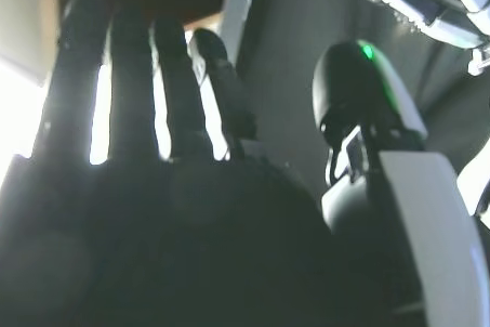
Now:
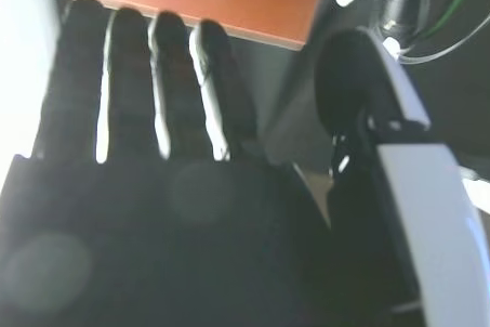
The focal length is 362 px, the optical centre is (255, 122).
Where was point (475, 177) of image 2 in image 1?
out of view
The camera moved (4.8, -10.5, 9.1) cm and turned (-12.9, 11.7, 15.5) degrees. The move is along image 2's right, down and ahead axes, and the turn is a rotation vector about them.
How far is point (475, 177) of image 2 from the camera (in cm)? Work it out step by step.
Same point in image 1: out of view, so can't triangulate
Depth ≈ 47.1 cm
